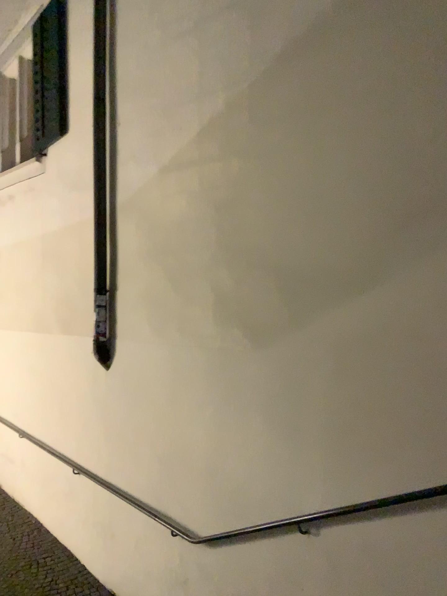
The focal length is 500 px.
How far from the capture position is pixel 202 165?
2.98 metres

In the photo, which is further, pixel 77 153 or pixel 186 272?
pixel 77 153

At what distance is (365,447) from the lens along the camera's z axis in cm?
212

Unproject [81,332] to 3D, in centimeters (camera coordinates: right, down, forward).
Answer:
(-129, 38, 455)

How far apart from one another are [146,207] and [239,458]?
180 centimetres

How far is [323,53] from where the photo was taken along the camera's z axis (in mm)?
2250

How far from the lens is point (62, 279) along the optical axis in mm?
4680

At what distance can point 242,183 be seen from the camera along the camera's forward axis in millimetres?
2707

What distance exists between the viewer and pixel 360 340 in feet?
7.02

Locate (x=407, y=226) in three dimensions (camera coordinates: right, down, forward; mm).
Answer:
(731, -259, 1961)

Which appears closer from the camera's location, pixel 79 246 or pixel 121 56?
pixel 121 56

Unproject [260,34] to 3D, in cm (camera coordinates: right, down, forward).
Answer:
(20, -132, 256)

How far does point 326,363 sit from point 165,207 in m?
1.60

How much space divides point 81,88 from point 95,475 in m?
3.32

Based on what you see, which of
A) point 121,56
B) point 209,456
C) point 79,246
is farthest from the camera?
point 79,246

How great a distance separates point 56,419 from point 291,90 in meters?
3.78

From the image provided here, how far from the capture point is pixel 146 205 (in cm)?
349

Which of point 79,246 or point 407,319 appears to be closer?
point 407,319

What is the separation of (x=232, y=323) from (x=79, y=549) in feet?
9.79

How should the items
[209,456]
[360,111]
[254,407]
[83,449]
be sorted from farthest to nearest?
1. [83,449]
2. [209,456]
3. [254,407]
4. [360,111]

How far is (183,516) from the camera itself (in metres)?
3.17

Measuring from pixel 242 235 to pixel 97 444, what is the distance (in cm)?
237

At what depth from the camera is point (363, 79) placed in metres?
2.10
